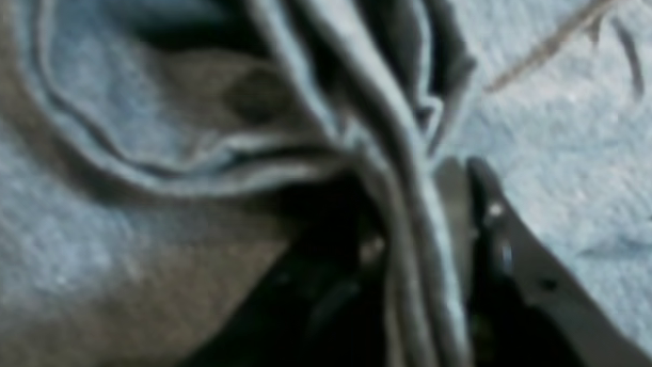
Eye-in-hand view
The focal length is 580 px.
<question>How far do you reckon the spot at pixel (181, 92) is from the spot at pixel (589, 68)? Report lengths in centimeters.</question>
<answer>approximately 8.7 centimeters</answer>
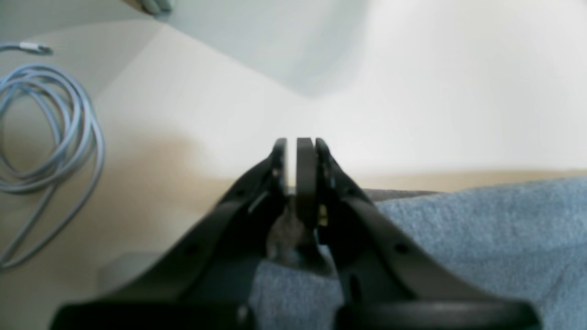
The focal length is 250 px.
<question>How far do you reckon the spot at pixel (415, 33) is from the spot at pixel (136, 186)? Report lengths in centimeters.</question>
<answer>approximately 27.3 centimeters</answer>
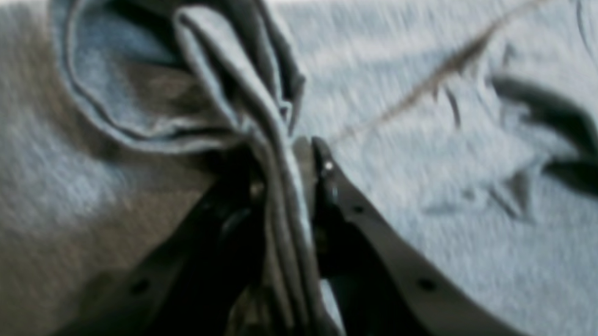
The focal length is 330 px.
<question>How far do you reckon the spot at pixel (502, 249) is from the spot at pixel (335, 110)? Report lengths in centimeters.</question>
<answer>approximately 10.3 centimeters</answer>
